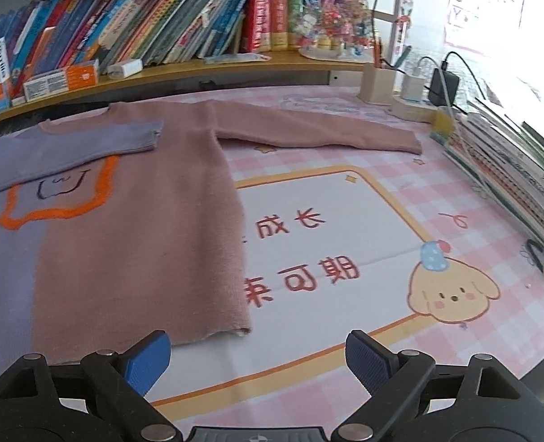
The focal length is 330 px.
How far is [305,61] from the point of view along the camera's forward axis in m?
0.637

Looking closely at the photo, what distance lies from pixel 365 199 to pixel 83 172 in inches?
12.26

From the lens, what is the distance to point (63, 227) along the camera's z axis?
0.265 meters

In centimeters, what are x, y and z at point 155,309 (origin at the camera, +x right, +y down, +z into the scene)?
(-7.8, 5.8, 20.9)

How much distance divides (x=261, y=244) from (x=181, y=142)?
19.4cm

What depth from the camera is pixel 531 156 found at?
1.022 ft

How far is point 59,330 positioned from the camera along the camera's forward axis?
18.8 cm

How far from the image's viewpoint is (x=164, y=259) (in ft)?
0.797

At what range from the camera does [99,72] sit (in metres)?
0.558

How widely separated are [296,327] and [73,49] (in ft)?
2.071

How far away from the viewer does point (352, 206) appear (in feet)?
1.061

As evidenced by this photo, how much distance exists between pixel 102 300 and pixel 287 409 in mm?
145

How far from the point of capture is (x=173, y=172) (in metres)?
0.338

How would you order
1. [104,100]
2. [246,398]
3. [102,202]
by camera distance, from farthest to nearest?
[104,100] → [102,202] → [246,398]

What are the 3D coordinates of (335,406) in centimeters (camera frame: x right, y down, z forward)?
(3.9, 10.8, 17.3)

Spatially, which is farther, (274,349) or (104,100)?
(104,100)

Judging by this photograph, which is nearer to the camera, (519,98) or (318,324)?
(318,324)

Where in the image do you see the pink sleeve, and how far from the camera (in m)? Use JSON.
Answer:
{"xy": [312, 129], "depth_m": 0.437}
